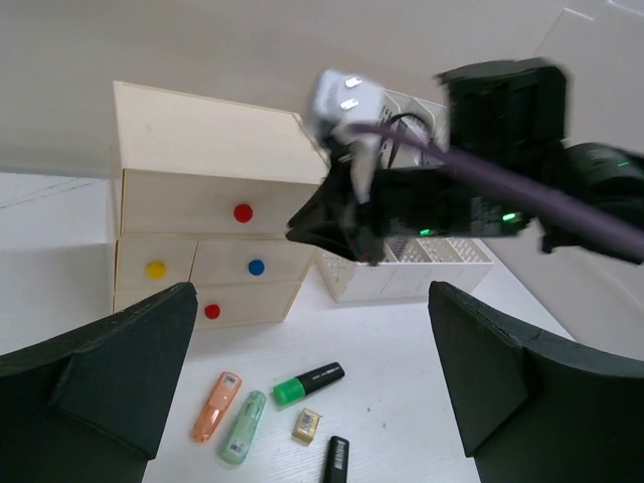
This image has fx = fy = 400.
<question>If each half of the frame held a separate inventory, which half's inventory, right or left, would be missing the yellow knob?</question>
<answer>right</answer>
<question>Suppose someone pokes the yellow knob so it slides left in the picture; does it go toward the centre or away from the centre of the frame?</question>
<answer>away from the centre</answer>
